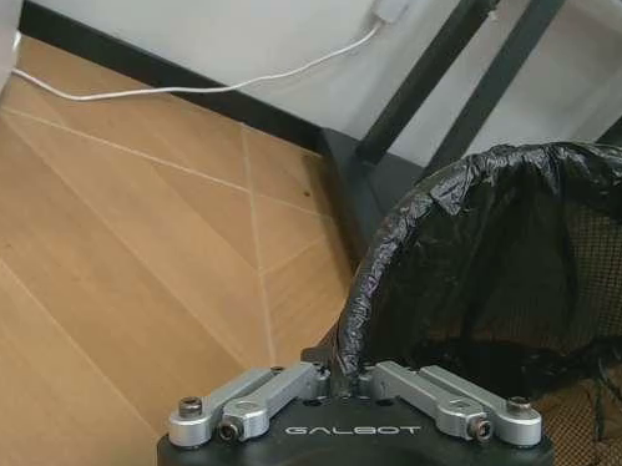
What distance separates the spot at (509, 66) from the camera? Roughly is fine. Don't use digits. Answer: Seventy-three centimetres.
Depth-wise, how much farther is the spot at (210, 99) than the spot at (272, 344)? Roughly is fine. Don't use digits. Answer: Thirty-four centimetres.
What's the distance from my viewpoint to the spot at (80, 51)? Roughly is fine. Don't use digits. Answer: Eighty-eight centimetres.
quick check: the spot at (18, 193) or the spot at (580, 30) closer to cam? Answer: The spot at (18, 193).
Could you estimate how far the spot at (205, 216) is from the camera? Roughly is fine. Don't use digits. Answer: Seventy-six centimetres.
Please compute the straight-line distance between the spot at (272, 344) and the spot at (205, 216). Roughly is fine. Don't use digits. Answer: Twenty-four centimetres.
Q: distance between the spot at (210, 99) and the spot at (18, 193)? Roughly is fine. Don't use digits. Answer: Forty-seven centimetres.
